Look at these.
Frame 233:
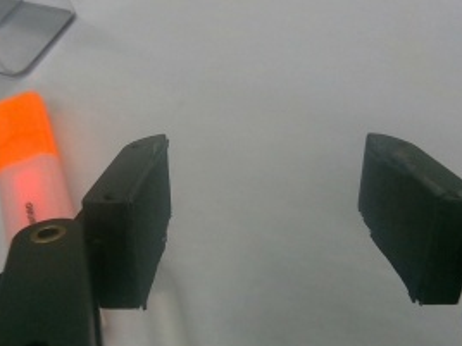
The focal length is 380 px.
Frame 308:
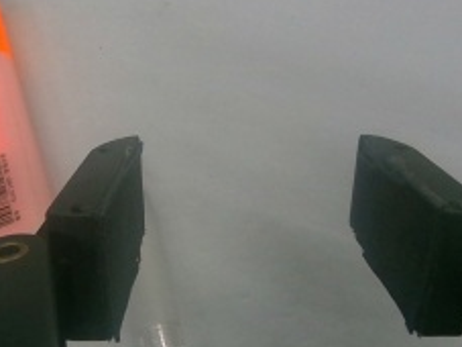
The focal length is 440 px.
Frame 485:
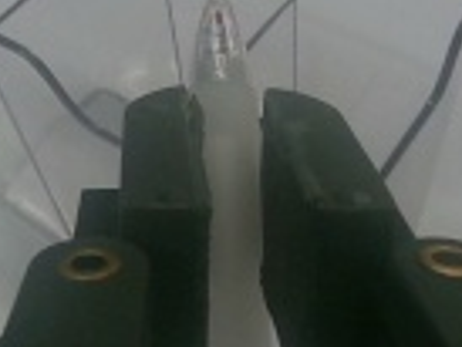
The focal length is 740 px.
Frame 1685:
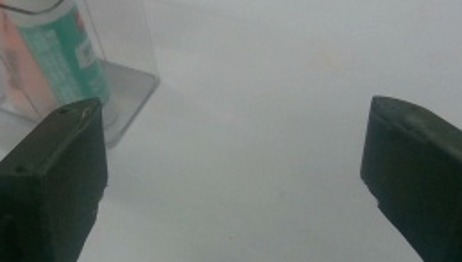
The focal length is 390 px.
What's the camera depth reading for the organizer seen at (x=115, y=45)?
The estimated depth of the organizer seen at (x=115, y=45) from the camera is 17.8 cm.
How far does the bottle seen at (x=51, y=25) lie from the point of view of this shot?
The bottle seen at (x=51, y=25) sits 14.0 cm from the camera.
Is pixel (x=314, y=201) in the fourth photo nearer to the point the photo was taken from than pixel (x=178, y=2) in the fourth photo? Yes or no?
Yes
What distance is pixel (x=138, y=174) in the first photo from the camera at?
From the lens, pixel (x=138, y=174) in the first photo is about 8.2 cm away.
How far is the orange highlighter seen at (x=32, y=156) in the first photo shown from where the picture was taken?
Relative to the camera, the orange highlighter seen at (x=32, y=156) in the first photo shown sits at a depth of 15.7 cm.
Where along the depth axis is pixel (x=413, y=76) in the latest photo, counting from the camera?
In camera coordinates, pixel (x=413, y=76) in the latest photo has a depth of 23.2 cm.
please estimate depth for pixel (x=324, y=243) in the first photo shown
The estimated depth of pixel (x=324, y=243) in the first photo shown from the camera is 14.6 cm.
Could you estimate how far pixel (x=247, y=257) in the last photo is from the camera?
The camera is separated from pixel (x=247, y=257) in the last photo by 16.8 cm.
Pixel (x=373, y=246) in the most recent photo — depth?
Pixel (x=373, y=246) in the most recent photo lies at roughly 17.0 cm from the camera.
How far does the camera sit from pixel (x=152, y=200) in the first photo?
Looking through the camera, pixel (x=152, y=200) in the first photo is about 8.6 cm away.
